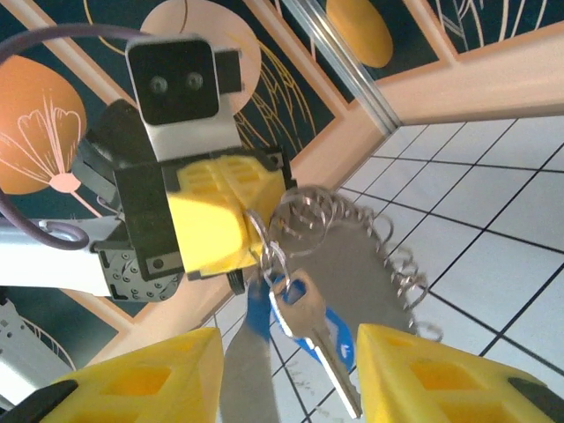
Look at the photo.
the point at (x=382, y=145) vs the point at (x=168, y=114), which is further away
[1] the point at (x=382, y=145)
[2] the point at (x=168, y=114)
[1]
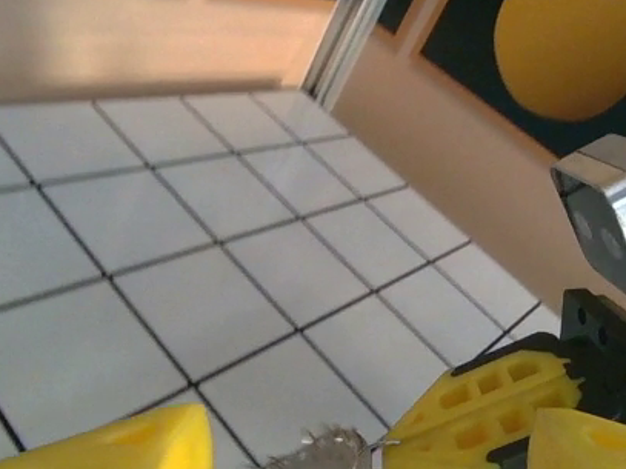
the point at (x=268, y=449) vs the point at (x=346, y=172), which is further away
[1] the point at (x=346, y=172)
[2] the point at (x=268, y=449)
[1]
